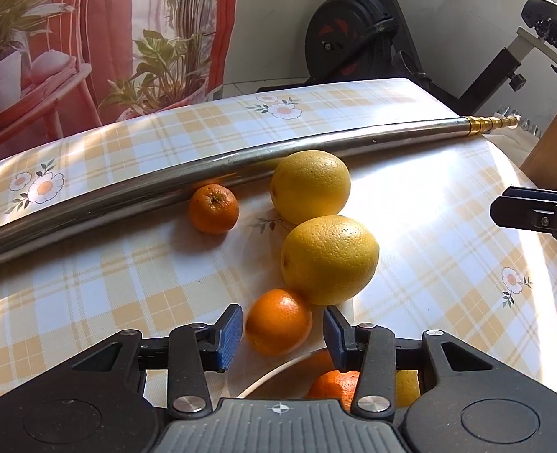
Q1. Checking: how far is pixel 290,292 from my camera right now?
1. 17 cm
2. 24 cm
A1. 1

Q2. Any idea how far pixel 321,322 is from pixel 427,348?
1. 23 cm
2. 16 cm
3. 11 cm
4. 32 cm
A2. 3

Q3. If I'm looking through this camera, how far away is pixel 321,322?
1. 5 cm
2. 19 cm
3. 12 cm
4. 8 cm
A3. 2

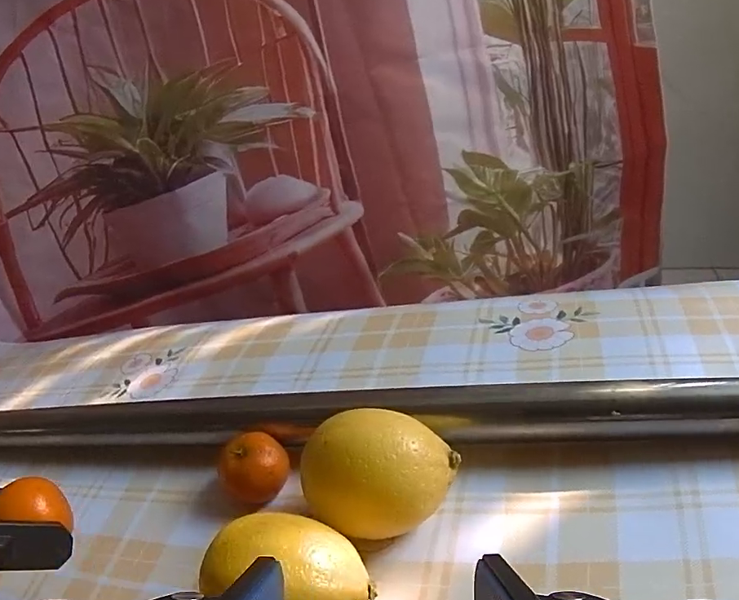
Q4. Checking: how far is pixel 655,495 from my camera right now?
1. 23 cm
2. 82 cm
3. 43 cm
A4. 1

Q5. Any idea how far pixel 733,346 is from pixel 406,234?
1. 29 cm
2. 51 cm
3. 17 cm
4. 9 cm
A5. 2

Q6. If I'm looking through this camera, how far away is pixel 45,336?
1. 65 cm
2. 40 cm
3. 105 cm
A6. 1

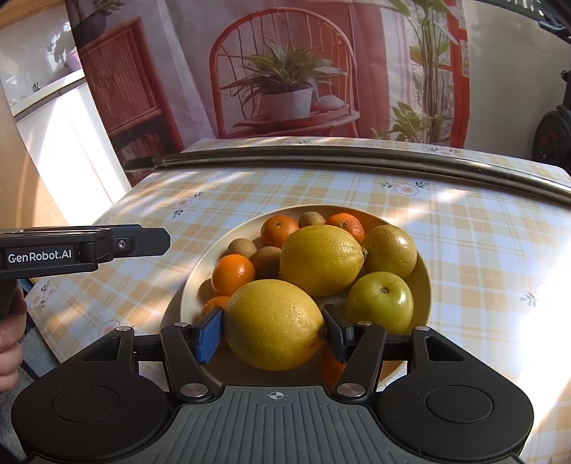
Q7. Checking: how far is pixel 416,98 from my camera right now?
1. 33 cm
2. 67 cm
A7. 2

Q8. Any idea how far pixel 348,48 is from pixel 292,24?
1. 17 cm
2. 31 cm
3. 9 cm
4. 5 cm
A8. 1

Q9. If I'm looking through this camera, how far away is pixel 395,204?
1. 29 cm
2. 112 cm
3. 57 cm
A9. 1

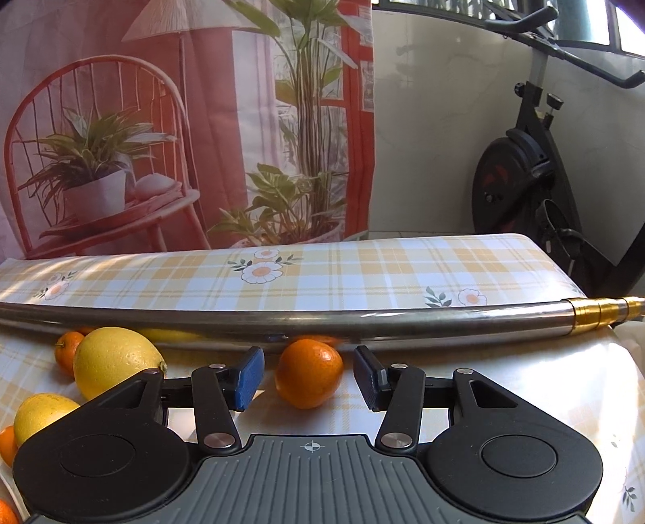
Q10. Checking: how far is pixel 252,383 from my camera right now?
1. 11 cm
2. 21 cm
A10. 1

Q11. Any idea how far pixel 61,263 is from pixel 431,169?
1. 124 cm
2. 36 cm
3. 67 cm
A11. 1

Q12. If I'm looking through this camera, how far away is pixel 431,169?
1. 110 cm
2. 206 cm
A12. 1

